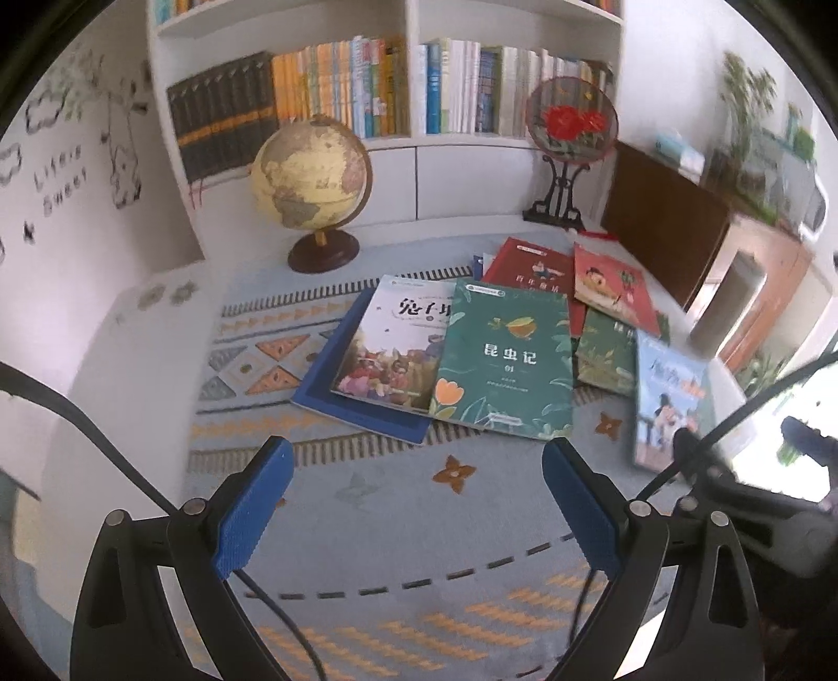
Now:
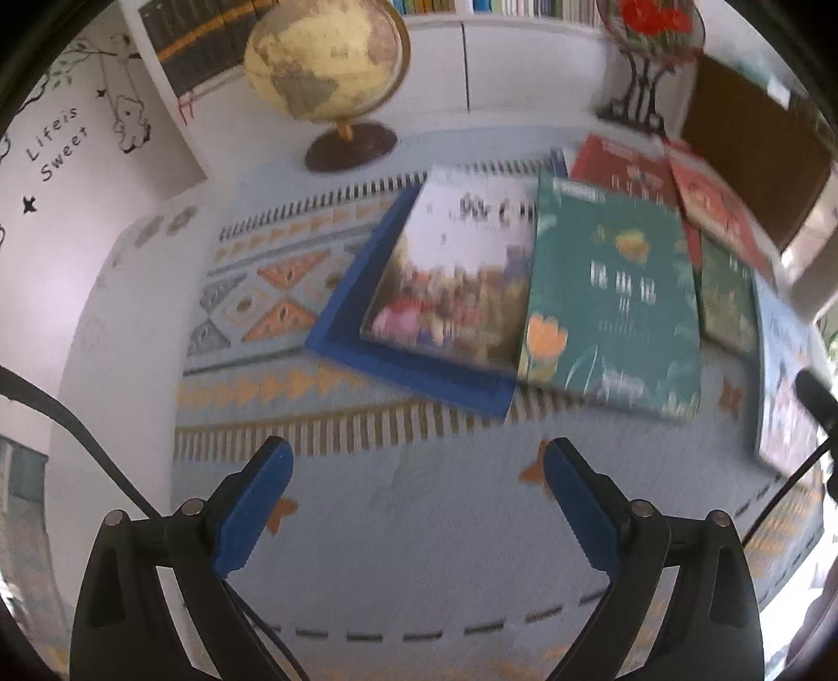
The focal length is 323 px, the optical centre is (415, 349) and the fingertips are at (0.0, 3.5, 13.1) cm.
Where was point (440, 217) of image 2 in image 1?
[385, 315]
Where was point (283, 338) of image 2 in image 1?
[276, 393]
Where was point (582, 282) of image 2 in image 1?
[478, 356]
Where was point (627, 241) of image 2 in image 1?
[517, 326]
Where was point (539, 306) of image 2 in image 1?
[445, 374]
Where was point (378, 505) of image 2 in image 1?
[340, 500]
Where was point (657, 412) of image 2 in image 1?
[533, 438]
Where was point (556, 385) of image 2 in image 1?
[454, 421]
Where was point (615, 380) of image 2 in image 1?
[498, 418]
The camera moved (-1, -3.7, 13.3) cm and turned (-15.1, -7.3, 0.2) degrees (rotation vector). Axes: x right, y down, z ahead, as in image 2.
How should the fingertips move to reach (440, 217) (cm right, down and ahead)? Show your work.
In image 1: (385, 315)
Lens distortion: too large to triangulate
Depth by eye ≈ 29.0 cm
Right of the camera ≈ 2.4 cm
Down from the camera ≈ -12.6 cm
From the fingertips = (right, down, depth) - fingertips = (2.4, -12.6, 29.0) - (0.0, 3.5, 13.1) = (2.4, -16.1, 15.9) cm
Between the fingers? no
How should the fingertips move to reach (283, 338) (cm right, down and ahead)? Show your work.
In image 1: (276, 393)
Lens distortion: too large to triangulate
Depth by eye ≈ 26.7 cm
Right of the camera ≈ -11.6 cm
Down from the camera ≈ -1.0 cm
From the fingertips = (right, down, depth) - fingertips = (-11.6, -1.0, 26.7) - (0.0, 3.5, 13.1) = (-11.6, -4.5, 13.6) cm
Between the fingers? no
